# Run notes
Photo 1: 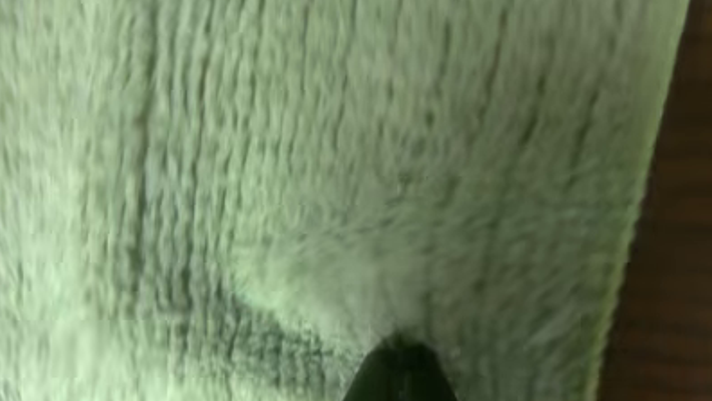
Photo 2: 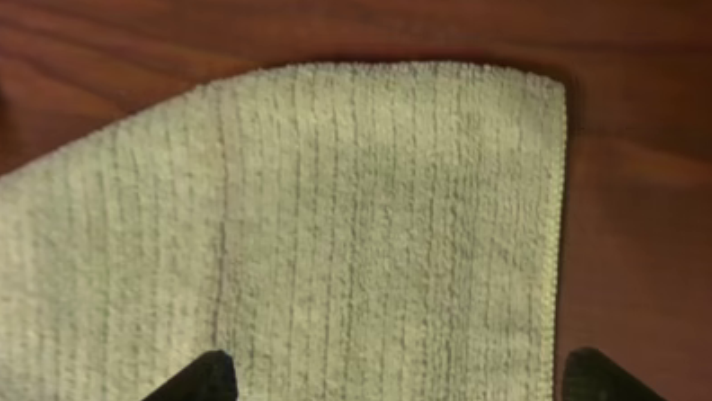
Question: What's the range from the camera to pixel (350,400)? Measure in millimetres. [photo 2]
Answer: 212mm

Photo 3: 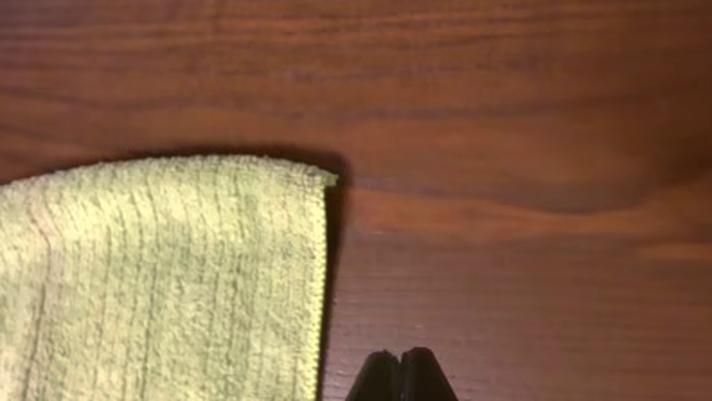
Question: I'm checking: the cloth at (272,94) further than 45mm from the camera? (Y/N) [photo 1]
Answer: Y

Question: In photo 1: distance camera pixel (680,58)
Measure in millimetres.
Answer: 78mm

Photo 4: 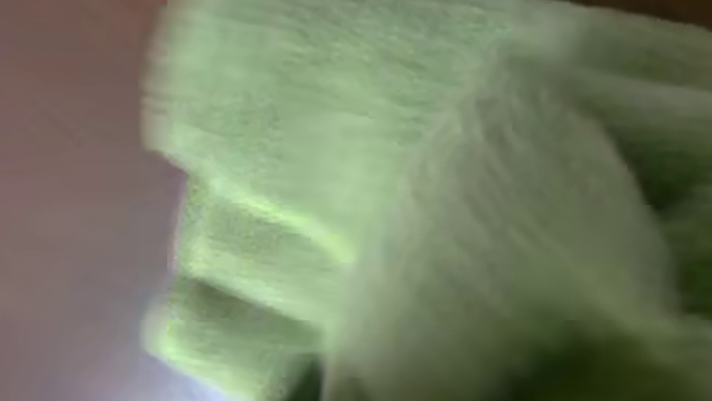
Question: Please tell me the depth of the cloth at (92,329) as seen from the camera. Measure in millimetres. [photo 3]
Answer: 252mm

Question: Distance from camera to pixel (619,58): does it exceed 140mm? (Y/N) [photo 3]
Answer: Y

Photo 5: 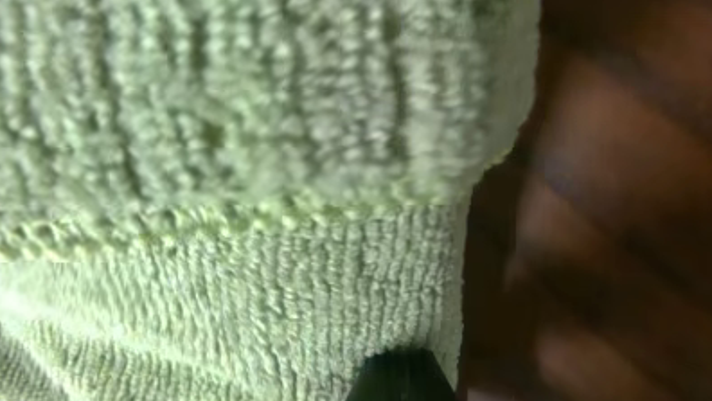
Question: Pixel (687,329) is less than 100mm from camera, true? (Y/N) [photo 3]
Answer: N

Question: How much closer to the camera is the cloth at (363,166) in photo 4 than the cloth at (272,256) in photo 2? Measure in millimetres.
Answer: 98mm

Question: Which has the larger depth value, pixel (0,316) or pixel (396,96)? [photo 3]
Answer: Pixel (0,316)

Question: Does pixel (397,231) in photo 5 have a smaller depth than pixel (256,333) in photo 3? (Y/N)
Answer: Y

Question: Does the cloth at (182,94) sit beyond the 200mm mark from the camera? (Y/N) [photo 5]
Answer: N

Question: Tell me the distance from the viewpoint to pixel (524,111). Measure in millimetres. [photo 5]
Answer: 75mm

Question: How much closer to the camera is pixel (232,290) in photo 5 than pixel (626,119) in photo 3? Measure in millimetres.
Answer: 98mm

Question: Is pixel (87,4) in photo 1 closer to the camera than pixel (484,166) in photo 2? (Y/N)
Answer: Y

